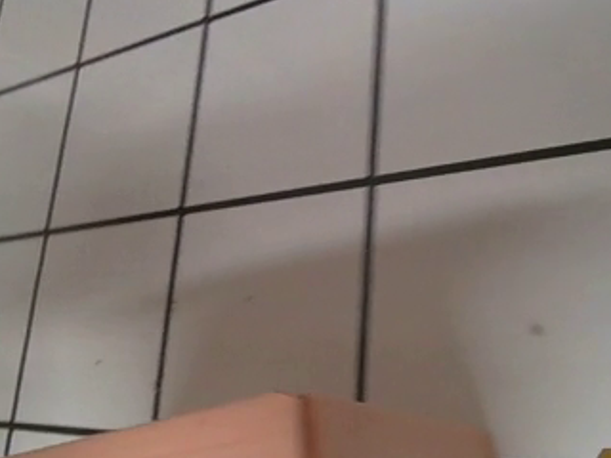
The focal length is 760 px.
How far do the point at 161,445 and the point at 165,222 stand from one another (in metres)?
0.183

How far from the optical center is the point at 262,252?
12.21 inches

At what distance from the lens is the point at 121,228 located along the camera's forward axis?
1.202 ft

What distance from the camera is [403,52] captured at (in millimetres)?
297

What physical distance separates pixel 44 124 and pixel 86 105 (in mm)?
38

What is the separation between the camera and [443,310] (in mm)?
256

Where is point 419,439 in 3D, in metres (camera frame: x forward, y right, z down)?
(0.192, 0.029, 0.053)

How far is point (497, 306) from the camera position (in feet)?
0.807

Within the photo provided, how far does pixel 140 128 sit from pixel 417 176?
0.164m

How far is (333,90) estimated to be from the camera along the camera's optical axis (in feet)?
1.025

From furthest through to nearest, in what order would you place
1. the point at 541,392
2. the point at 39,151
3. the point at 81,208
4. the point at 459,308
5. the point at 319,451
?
the point at 39,151 > the point at 81,208 > the point at 459,308 > the point at 541,392 > the point at 319,451

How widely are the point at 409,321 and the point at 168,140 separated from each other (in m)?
0.162

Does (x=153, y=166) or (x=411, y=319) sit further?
(x=153, y=166)

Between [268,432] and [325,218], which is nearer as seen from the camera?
[268,432]

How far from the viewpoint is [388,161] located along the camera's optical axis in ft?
0.941

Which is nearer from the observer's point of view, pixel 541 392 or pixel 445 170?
pixel 541 392

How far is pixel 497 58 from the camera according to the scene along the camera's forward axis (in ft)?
0.891

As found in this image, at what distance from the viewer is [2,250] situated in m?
0.420

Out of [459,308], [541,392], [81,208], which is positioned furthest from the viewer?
[81,208]

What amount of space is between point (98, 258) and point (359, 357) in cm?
16.0

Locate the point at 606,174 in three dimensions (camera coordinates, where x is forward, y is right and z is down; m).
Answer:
(0.237, 0.094, -0.017)

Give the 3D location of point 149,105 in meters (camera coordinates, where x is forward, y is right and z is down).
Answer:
(0.380, -0.079, -0.062)

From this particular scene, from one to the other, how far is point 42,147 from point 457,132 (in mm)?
255
